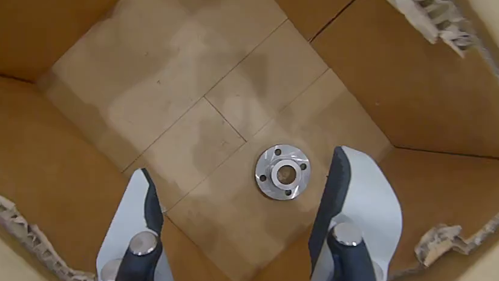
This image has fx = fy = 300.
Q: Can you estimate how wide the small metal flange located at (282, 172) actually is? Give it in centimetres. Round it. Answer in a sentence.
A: The span of the small metal flange located at (282, 172) from edge to edge is 6 centimetres.
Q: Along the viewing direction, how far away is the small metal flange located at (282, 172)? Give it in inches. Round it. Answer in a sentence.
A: The distance from the camera to the small metal flange located at (282, 172) is 12 inches.
